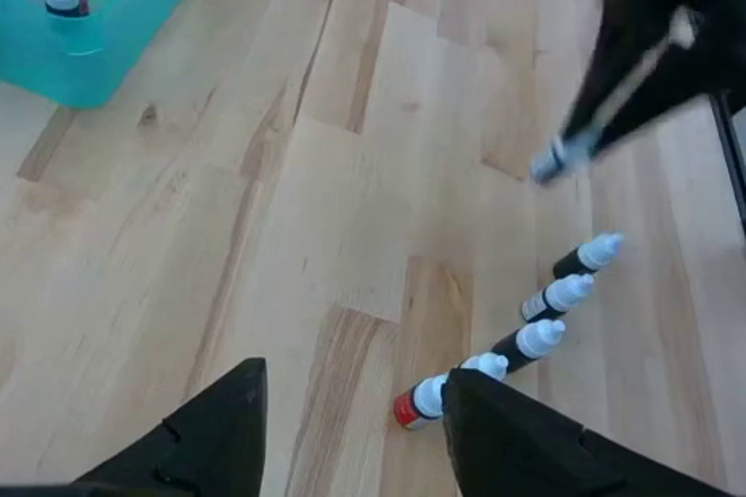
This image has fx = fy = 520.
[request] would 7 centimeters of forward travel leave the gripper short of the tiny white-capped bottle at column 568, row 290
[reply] yep
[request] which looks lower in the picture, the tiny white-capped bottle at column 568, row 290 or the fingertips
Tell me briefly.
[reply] The fingertips are lower in the picture.
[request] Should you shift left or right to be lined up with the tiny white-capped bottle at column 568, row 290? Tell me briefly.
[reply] Pretty sure it's right.
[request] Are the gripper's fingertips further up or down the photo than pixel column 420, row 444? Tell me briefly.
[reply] The gripper's fingertips are further up in the photo.
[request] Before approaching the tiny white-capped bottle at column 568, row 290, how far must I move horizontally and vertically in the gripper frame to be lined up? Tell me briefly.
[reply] Shift 12.9 centimeters to the right and 4.0 centimeters down.
